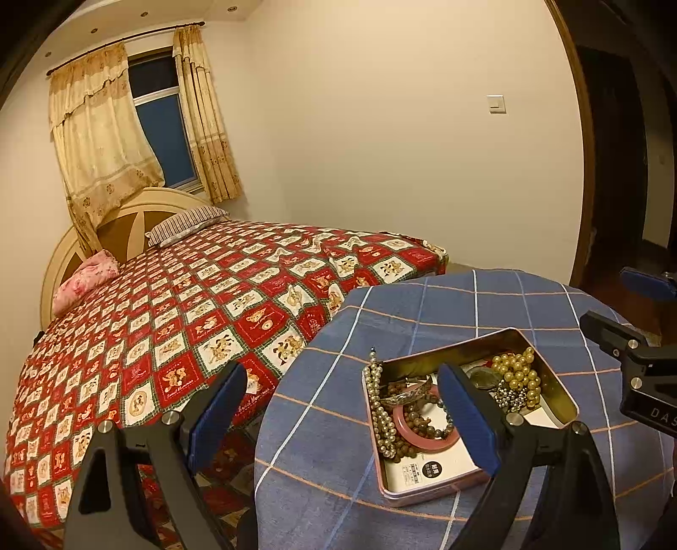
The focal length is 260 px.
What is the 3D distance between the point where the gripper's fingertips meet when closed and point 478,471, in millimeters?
155

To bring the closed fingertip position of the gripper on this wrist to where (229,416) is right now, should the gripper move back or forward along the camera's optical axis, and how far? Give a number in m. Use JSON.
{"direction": "back", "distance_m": 0.043}

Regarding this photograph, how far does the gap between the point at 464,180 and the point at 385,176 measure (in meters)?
0.54

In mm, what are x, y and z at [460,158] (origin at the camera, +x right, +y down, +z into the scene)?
(649, -717, 1170)

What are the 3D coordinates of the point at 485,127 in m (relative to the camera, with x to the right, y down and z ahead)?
(0.734, -0.830, 0.973)

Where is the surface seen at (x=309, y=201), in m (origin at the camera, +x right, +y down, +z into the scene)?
(-0.288, -0.808, 2.237)

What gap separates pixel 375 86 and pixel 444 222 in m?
0.97

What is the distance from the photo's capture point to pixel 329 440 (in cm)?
24.6

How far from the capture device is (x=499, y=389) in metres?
0.23

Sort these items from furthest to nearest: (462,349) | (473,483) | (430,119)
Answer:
(430,119) → (462,349) → (473,483)

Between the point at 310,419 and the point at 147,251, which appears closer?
the point at 310,419

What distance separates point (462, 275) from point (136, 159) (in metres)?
2.31

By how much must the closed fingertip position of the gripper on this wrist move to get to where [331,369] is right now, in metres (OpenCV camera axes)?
(-0.013, 0.070, 0.206)

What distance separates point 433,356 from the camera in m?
0.28

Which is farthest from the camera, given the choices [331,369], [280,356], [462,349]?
[280,356]

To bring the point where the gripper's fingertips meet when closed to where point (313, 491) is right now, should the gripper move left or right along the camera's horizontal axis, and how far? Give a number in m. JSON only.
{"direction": "left", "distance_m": 0.026}

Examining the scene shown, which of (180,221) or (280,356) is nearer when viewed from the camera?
(280,356)

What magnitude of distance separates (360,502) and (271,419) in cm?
14.6

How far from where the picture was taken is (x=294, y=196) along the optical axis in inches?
92.08

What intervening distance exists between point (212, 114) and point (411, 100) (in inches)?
65.32

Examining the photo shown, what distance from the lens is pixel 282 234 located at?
3.300 feet

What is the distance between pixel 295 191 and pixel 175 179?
113.1cm

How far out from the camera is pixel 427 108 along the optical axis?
44.23 inches

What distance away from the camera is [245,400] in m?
0.34

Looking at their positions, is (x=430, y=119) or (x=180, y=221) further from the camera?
(x=180, y=221)

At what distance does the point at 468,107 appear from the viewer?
0.97 meters

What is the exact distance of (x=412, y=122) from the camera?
4.060 ft
